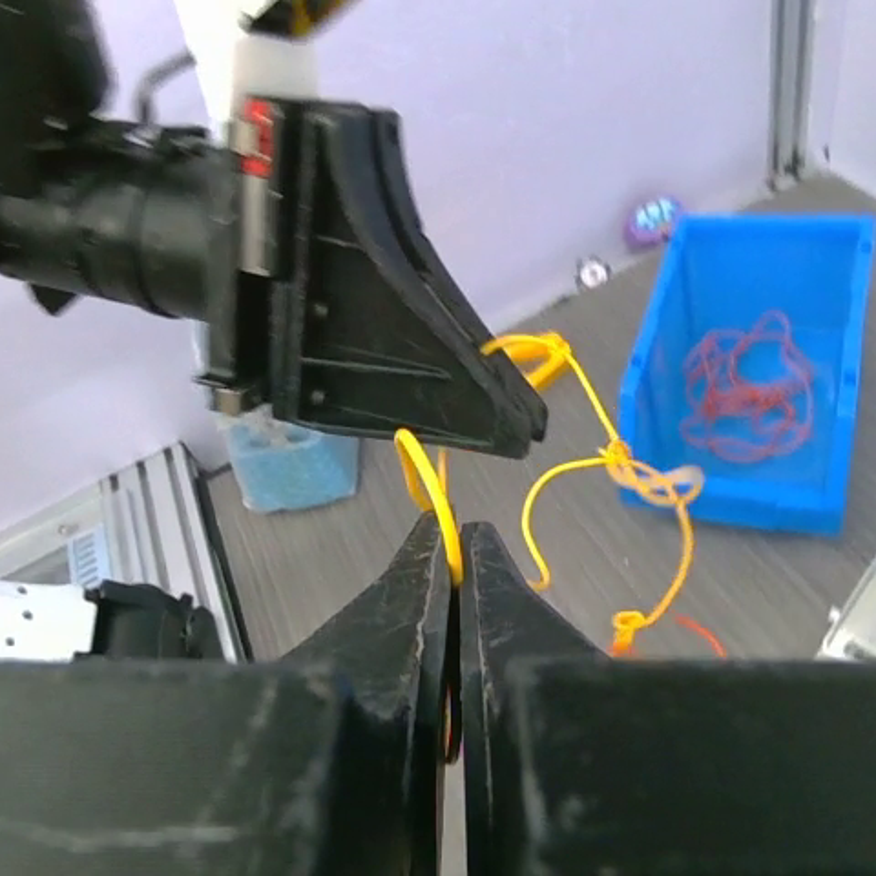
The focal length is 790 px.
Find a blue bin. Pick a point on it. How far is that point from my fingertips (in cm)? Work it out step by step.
Where the fingertips would meet: at (455, 530), depth ≈ 14.9 cm
Blue bin: at (749, 265), depth ≈ 64.6 cm
Forward = object depth - fingertip depth = 64.6 - 14.9 = 49.7 cm
Right of the fingertips ≈ 23.1 cm
Down from the fingertips ≈ -16.1 cm
Straight-line distance = √(forward² + right² + down²) = √(49.7² + 23.1² + (-16.1)²) = 57.1 cm
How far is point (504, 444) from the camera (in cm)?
26.2
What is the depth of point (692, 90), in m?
0.785
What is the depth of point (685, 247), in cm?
64.2
